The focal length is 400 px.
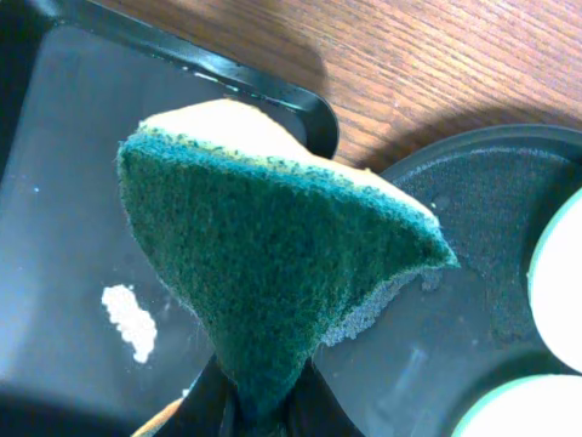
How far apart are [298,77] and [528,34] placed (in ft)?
0.56

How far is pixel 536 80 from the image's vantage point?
0.980 ft

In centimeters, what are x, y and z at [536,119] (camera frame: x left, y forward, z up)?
(-18.1, 30.5, 7.3)

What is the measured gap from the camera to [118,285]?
256 mm

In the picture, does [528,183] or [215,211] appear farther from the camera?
[528,183]

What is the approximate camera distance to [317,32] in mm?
256

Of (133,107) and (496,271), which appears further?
(496,271)

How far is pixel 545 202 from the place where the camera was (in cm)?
31.4

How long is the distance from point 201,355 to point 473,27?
0.30 meters

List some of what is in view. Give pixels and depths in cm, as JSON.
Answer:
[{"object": "green-and-yellow sponge", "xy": [269, 237], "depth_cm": 6.1}, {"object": "rectangular black tray", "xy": [3, 243], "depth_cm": 23.4}]

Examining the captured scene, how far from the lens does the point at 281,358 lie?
2.69 inches

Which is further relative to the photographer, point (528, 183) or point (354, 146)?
point (528, 183)

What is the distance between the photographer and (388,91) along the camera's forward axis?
27.5 centimetres

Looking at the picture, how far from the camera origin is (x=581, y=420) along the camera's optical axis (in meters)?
0.36

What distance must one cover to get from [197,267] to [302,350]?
0.077 ft

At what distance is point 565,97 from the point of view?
307 millimetres

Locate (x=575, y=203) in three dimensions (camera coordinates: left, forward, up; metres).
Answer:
(-0.205, 0.300, 0.011)

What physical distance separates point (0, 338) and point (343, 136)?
0.27m
